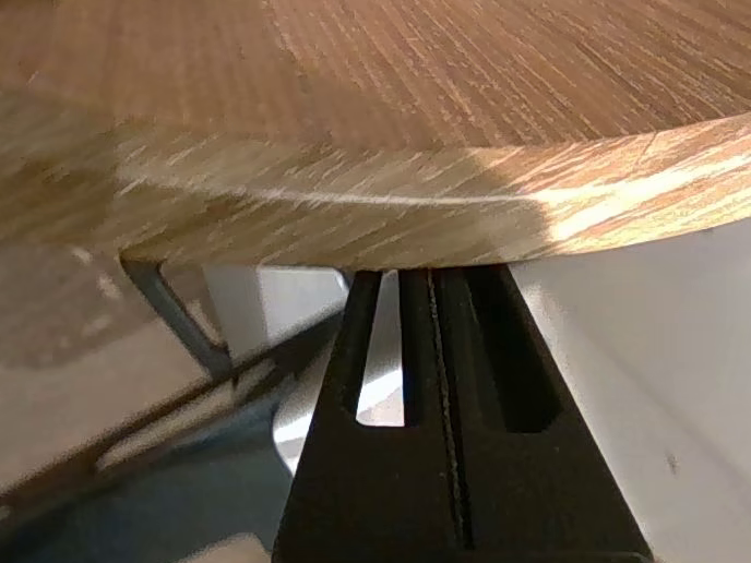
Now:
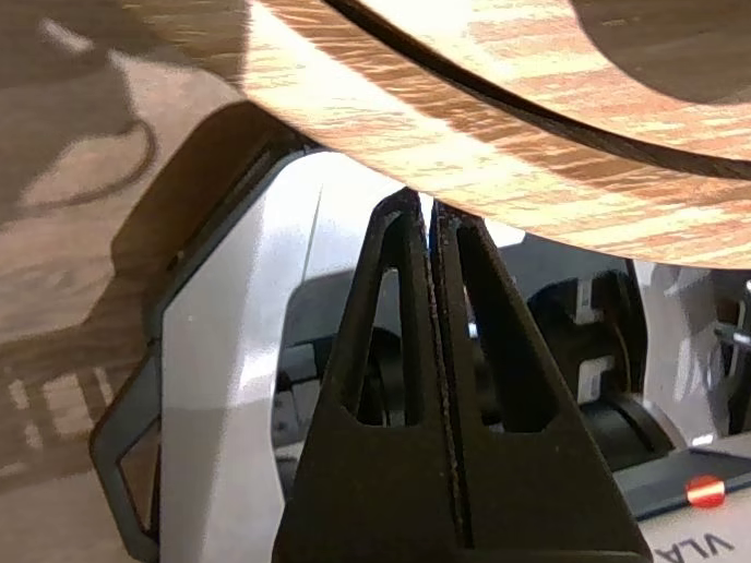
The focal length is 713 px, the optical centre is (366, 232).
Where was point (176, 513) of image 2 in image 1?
[234, 317]
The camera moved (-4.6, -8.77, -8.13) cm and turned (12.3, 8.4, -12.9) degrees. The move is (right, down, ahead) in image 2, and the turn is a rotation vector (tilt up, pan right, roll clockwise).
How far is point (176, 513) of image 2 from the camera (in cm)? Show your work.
In image 1: (234, 317)
Lens distortion: small
Corrected for the turn = (234, 317) rotated by (-12.3, -8.4, 12.9) degrees = (78, 437)
Disparity in x = 78 − 176 = -98 px
Pixels from centre = 78 − 366 = -288 px
Depth = (focal length × move right − pixels from centre × move ahead) / disparity = (713 × (-4.6) − (-288) × (-8.13)) / (-98) = (-3279.8 − 2341.44) / (-98) = -5621.24 / (-98) = 57.4 cm
